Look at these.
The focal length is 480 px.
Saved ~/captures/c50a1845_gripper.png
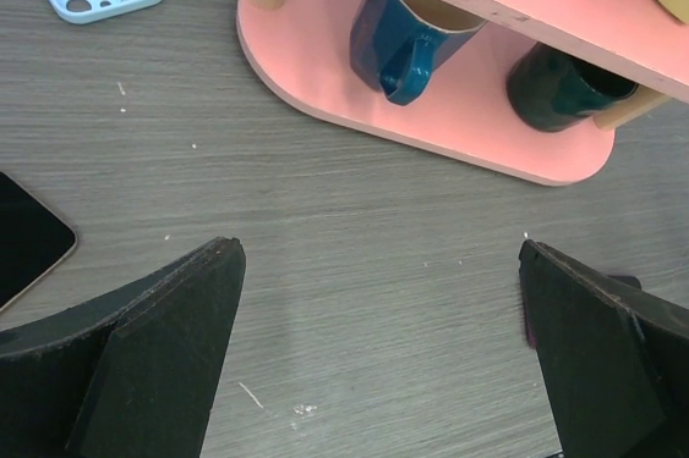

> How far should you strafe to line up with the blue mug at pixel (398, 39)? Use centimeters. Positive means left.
-1.0
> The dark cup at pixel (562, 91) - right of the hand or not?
yes
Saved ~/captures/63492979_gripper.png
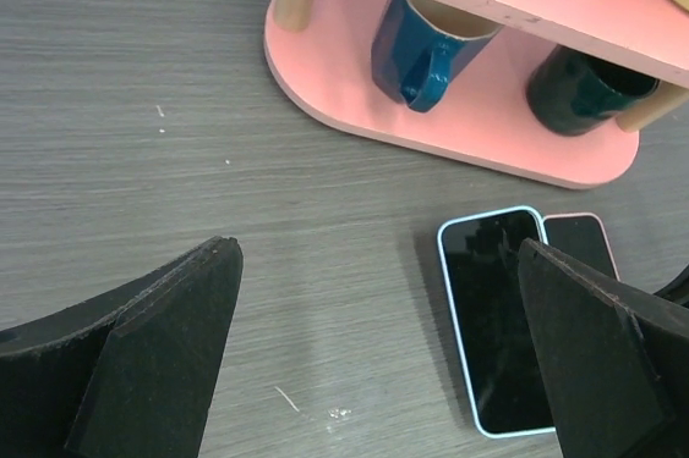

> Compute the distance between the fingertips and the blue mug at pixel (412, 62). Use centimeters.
23.7
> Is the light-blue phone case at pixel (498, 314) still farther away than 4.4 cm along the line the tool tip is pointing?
yes
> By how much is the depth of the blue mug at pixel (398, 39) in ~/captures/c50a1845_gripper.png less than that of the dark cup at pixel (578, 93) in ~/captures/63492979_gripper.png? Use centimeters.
8.9
